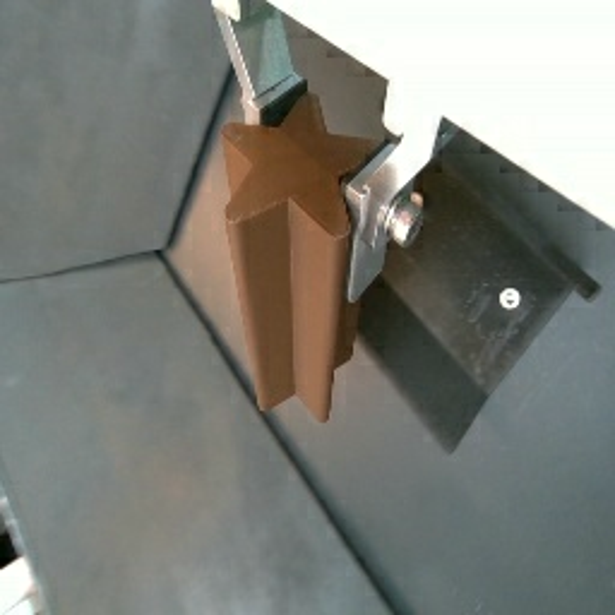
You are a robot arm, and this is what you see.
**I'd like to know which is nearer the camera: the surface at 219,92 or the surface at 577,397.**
surface at 577,397

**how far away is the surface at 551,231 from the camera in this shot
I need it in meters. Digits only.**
0.223

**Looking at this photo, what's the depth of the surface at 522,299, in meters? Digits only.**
0.228

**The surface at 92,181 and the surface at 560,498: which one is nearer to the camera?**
surface at 560,498

